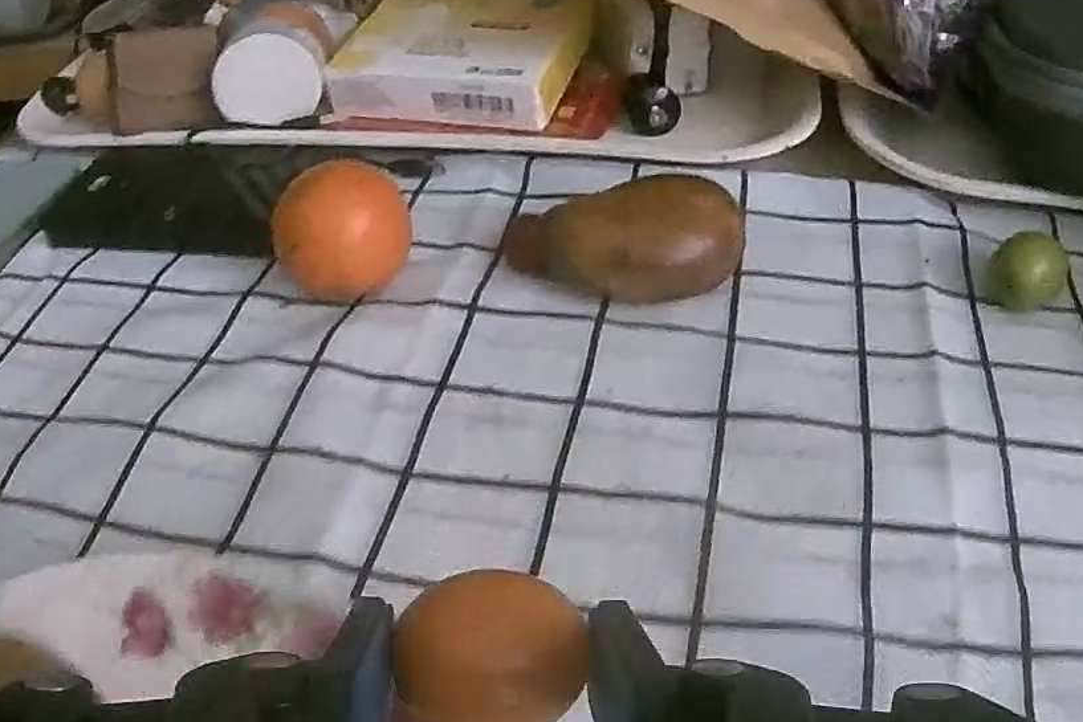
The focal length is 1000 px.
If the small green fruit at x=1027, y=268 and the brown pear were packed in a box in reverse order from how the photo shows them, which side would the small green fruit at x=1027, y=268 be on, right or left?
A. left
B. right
A. left
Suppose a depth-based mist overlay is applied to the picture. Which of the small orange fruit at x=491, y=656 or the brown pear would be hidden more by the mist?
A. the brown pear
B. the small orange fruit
A. the brown pear
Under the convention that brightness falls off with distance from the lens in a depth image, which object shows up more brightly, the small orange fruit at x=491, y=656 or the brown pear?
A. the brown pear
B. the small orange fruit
B. the small orange fruit
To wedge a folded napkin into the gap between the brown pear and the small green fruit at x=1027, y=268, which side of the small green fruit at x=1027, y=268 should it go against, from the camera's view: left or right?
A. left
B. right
A. left
